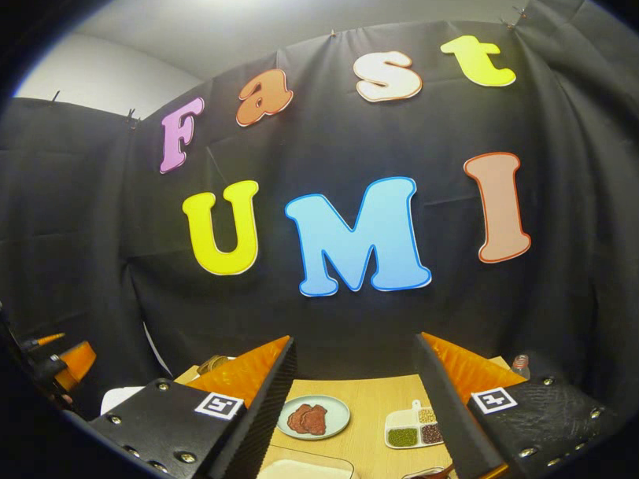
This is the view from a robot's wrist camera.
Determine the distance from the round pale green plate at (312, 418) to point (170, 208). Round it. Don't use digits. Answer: Thirty-four inches.
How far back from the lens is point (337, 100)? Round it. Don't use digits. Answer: Twenty-four inches.
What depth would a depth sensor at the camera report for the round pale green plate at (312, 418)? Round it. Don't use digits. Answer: Nineteen inches.
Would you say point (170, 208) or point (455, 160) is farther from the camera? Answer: Point (170, 208).
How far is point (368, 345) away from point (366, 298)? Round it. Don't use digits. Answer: Six inches.
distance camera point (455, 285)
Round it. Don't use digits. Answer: Twenty-one inches.
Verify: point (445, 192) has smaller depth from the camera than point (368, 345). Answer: Yes.
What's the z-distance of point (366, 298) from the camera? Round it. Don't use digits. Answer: Twenty-four inches.
